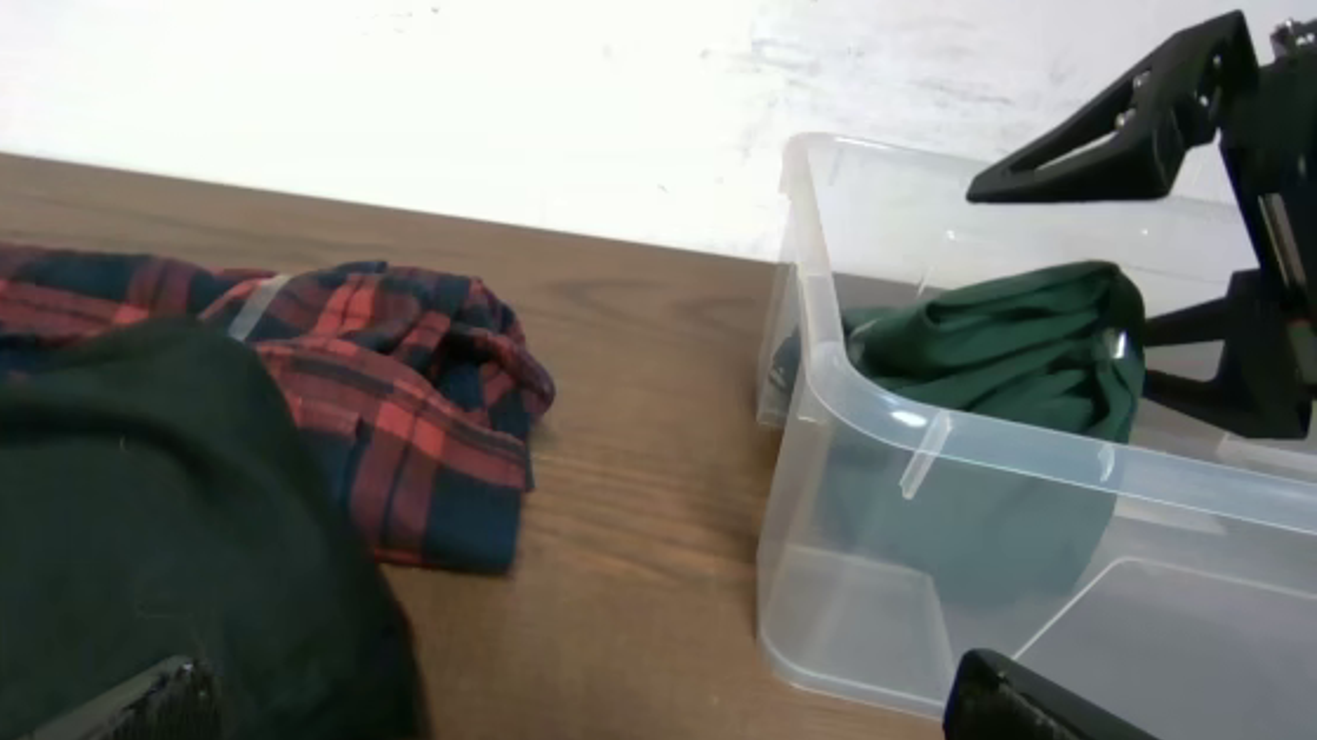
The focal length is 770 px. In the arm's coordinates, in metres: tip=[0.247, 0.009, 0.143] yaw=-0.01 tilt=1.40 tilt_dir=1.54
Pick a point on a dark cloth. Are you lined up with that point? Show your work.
Dark cloth: pixel (387, 342)
Spot straight below the gripper: below the picture
Error right in the picture ~ -0.067 m
Error up in the picture ~ 0.233 m
Picture right, in the arm's axes = (cos(yaw), sin(yaw)) = (cos(-0.01), sin(-0.01)) = (1.000, -0.010)
Picture up, in the arm's axes = (-sin(yaw), cos(yaw)) = (0.010, 1.000)
Move = error right * picture right + error up * picture up = -0.067 * (1.000, -0.010) + 0.233 * (0.010, 1.000) = (-0.065, 0.234) m
New position = tip + move = (0.247, 0.009) + (-0.065, 0.234) = (0.182, 0.243) m
Distance to move = sqrt((-0.065)**2 + 0.234**2) = 0.243 m
Lined up (within 0.02 m)? 0.243 >= 0.02, so no
